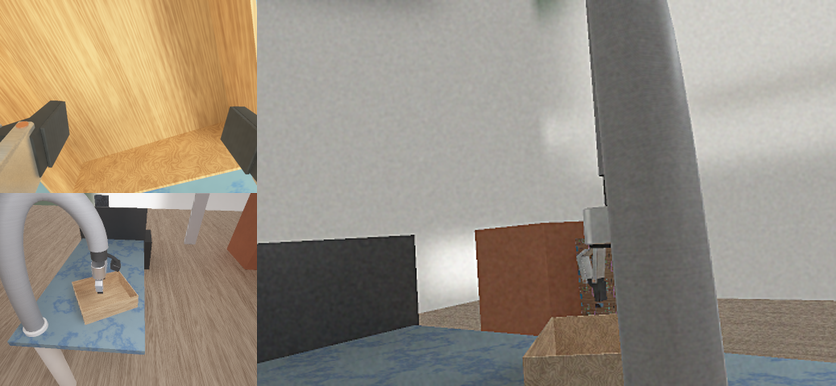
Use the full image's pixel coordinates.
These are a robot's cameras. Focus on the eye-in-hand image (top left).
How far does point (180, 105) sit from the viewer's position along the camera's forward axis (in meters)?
0.223

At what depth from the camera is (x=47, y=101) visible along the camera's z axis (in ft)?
0.746

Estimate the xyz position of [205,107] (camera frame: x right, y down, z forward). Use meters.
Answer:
(0.097, 0.014, 0.224)

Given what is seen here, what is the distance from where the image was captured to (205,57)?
0.644 feet

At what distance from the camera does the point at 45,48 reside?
19.8 cm

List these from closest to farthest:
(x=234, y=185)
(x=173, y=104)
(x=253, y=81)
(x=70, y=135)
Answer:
(x=253, y=81)
(x=173, y=104)
(x=70, y=135)
(x=234, y=185)

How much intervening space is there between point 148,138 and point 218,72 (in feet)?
0.405

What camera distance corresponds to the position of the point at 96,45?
0.194m

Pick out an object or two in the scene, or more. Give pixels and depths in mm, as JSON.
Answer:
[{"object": "bin", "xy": [130, 85], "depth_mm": 214}]

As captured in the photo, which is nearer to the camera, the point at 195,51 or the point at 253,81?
the point at 253,81

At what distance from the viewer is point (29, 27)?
189mm

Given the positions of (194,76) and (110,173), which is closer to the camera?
(194,76)

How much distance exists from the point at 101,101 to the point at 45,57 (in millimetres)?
82

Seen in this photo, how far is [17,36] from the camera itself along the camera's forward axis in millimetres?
193

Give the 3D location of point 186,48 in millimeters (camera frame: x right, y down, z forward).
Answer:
(63, -53, 192)

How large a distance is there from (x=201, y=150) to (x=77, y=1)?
209 millimetres

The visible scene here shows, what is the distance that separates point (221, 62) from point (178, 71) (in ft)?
0.151

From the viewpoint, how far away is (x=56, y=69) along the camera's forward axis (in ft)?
0.683
